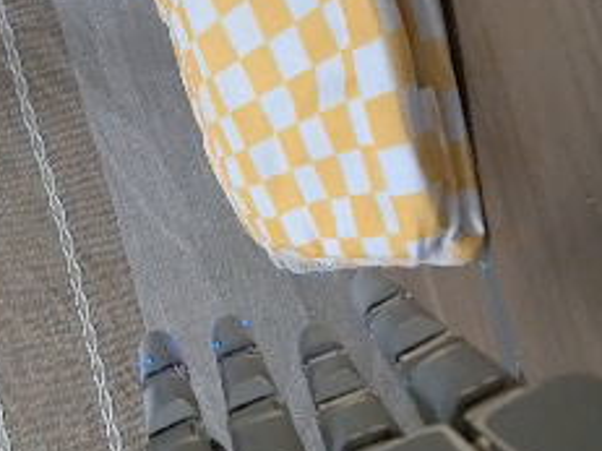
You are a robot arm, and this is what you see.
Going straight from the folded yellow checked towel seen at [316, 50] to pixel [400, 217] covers 7.9 cm.
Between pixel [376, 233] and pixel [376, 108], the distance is 5.5 cm.
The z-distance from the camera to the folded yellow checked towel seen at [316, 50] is 28.2 cm.
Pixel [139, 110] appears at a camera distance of 56.1 cm.
